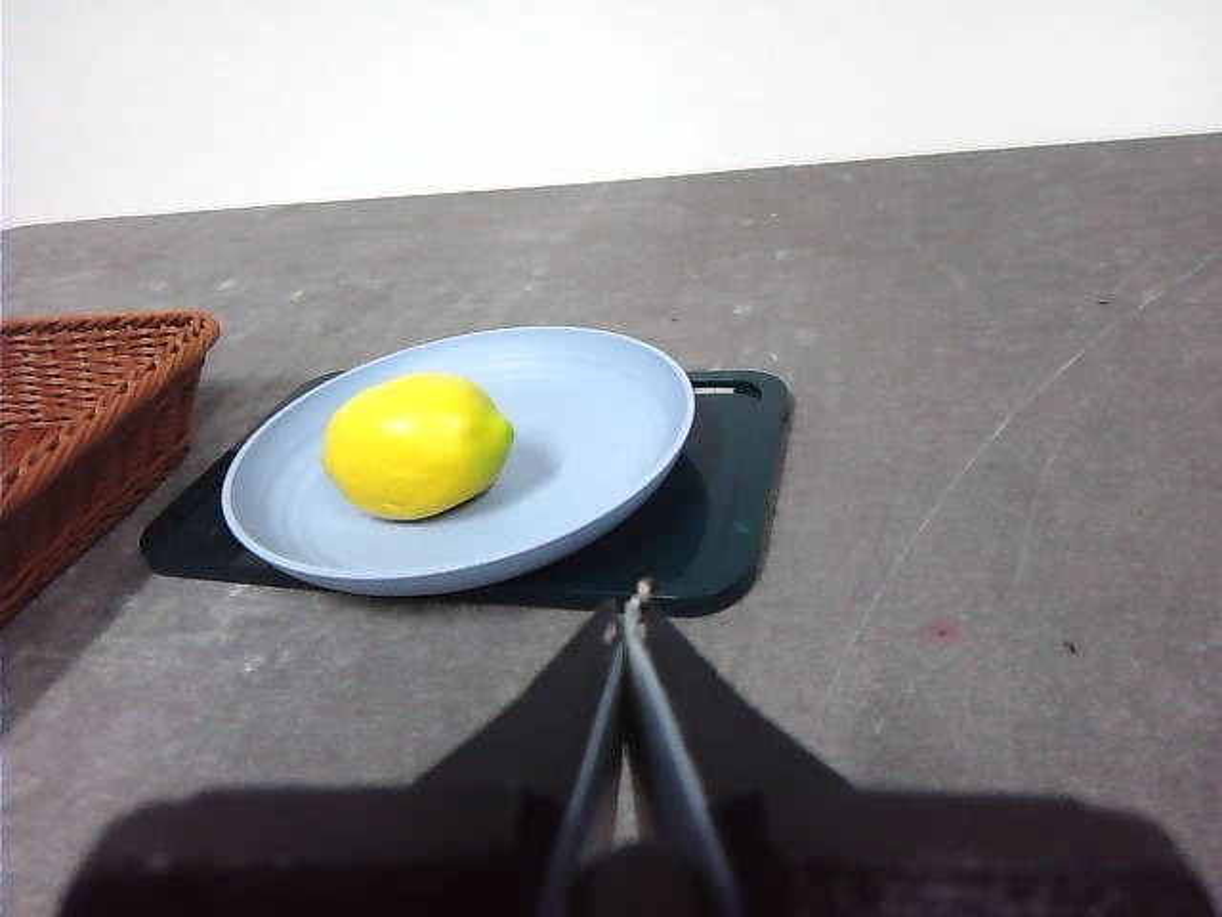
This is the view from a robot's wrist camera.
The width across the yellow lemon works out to 0.071 m.
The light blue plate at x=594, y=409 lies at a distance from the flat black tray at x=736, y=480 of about 0.086 m.
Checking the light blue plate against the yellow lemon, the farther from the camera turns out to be the light blue plate.
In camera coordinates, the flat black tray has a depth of 0.357 m.
